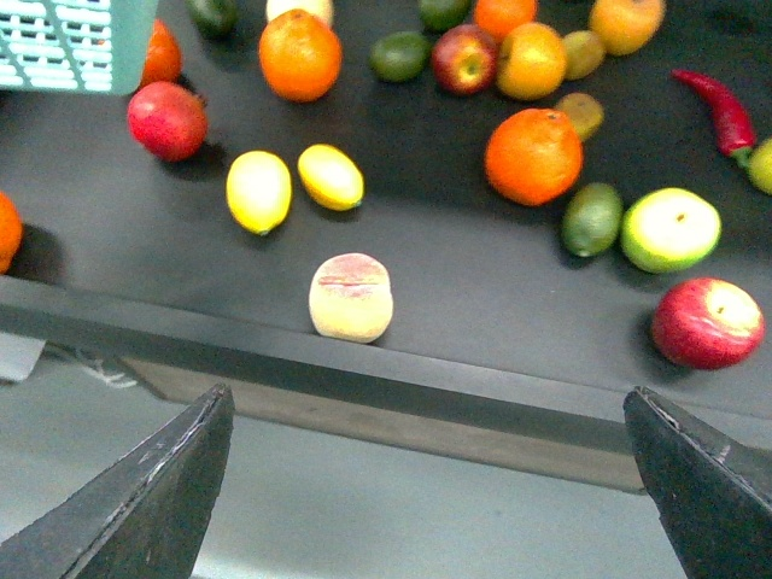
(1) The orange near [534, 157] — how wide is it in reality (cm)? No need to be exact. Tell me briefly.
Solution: 10 cm wide.
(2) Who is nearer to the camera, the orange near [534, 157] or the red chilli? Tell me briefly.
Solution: Going with the orange.
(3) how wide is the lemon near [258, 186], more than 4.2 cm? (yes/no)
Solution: Yes
